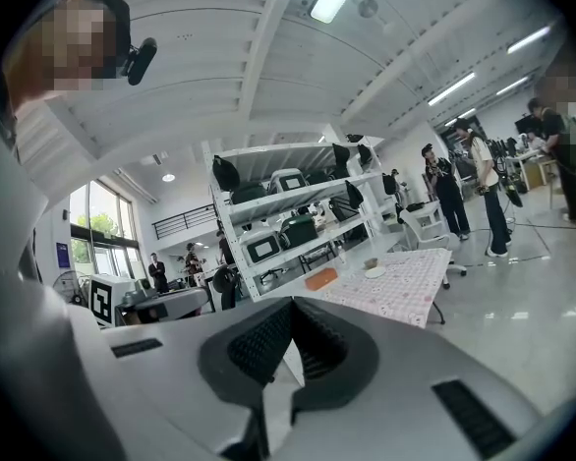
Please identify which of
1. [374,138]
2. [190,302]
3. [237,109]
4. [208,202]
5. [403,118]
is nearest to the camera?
[190,302]

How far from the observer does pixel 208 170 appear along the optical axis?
903 mm

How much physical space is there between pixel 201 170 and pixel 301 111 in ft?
14.692

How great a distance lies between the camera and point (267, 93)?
1.485 m

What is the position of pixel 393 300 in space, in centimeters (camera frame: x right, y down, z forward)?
(51.6, 35.1, 59.5)

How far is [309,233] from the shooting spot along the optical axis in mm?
1236

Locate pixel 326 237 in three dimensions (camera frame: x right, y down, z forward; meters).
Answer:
(0.306, 0.055, 1.139)

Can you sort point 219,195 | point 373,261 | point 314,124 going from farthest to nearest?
point 314,124, point 373,261, point 219,195

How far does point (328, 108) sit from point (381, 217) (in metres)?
2.124

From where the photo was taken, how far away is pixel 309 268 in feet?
6.420

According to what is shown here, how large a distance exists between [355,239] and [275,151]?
215.8cm

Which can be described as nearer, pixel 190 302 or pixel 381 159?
pixel 190 302

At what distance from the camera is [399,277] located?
742 mm

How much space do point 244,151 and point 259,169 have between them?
39.5 centimetres

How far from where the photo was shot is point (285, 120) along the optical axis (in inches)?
74.24

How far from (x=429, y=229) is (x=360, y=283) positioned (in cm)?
142.5

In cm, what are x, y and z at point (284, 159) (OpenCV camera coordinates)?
(-4.0, -71.8, 140.9)

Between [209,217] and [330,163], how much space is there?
5.277 metres

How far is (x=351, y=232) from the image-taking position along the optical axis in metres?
2.579

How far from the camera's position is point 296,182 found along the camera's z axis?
1.245m

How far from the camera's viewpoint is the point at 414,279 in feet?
2.106

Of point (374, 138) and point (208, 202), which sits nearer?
point (374, 138)
